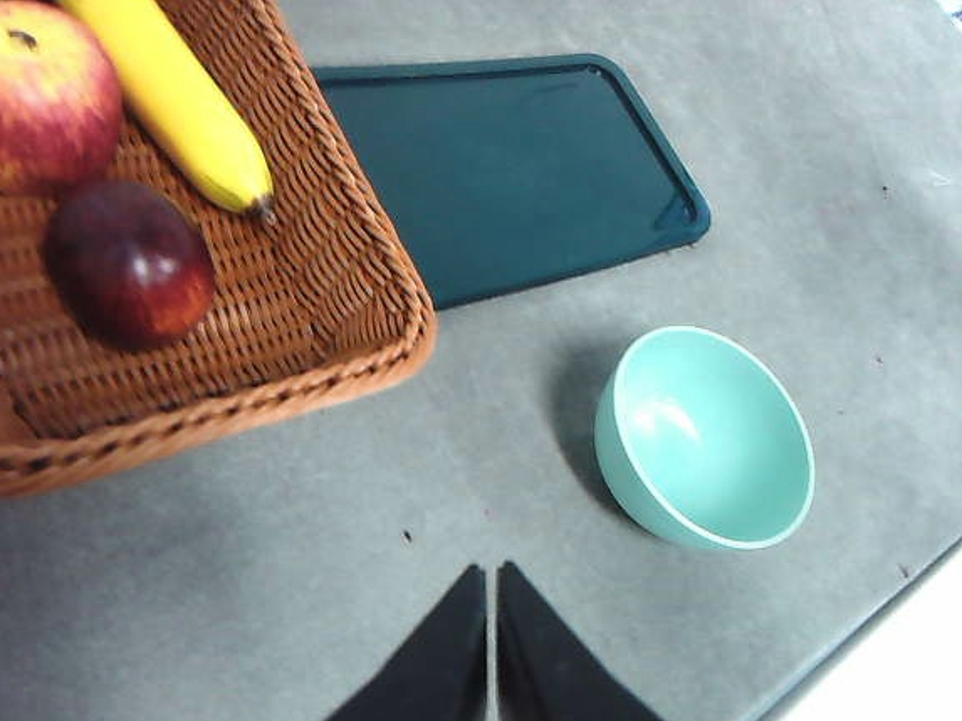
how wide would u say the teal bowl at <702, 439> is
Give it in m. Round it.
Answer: 0.12 m
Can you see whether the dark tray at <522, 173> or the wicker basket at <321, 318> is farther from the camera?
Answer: The dark tray
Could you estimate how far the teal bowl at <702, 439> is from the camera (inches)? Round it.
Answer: 18 in
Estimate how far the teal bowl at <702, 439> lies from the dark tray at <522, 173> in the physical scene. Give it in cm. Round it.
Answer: 20 cm
